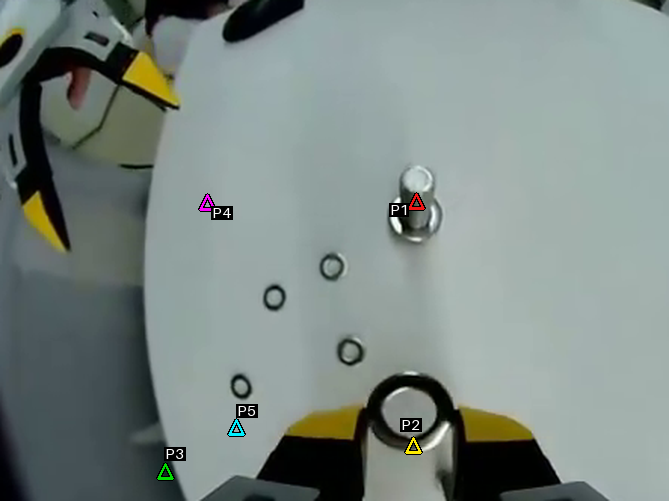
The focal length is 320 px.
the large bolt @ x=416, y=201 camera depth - 6.7 inches
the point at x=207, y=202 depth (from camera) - 10.6 inches
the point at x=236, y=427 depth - 8.3 inches
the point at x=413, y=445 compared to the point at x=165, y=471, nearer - the point at x=413, y=445
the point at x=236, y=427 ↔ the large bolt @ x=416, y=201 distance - 8.1 inches
